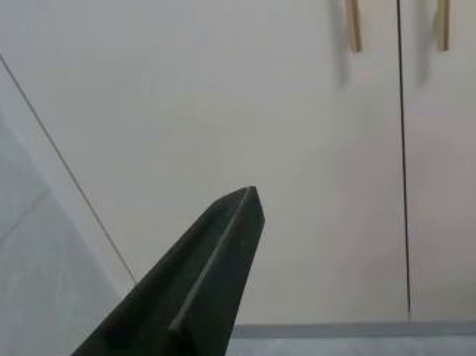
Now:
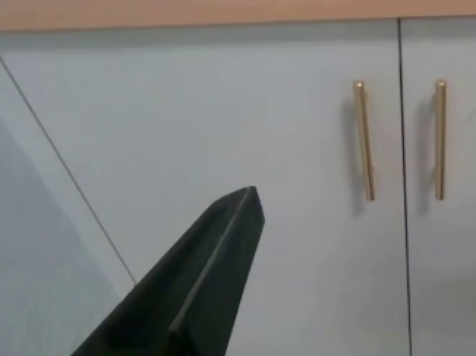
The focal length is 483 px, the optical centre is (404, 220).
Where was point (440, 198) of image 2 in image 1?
[444, 49]
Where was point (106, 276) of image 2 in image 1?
[47, 178]
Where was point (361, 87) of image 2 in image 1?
out of view
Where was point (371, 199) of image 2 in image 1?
[357, 51]
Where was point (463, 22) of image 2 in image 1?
out of view
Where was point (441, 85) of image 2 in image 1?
out of view
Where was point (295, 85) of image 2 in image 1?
out of view
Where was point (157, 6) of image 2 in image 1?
out of view
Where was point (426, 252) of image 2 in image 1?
[427, 138]
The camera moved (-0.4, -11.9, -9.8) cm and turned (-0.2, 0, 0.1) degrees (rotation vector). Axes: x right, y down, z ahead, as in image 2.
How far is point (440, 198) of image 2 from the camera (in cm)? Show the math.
In image 1: (444, 49)
Lens distortion: small
With the camera's turn undone = (444, 49) rotated by (0.2, 0, -0.1) degrees = (444, 47)
Parallax in y = 47 − 198 = -151 px
Pixels from centre = 47 − 220 = -173 px
Depth = (focal length × move down − pixels from centre × move ahead) ÷ parallax = (483 × (-11.9) − (-173) × (-9.8)) ÷ (-151) = (-5747.7 − 1695.4) ÷ (-151) = -7443.1 ÷ (-151) = 49.3 cm
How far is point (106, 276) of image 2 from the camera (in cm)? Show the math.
In image 1: (47, 178)
Lens distortion: small
With the camera's turn undone = (47, 178) rotated by (0.2, 0, -0.1) degrees = (47, 177)
Parallax in y = 177 − 276 = -99 px
Pixels from centre = 177 − 220 = -43 px
Depth = (focal length × move down − pixels from centre × move ahead) ÷ parallax = (483 × (-11.9) − (-43) × (-9.8)) ÷ (-99) = (-5747.7 − 421.4) ÷ (-99) = -6169.1 ÷ (-99) = 62.3 cm
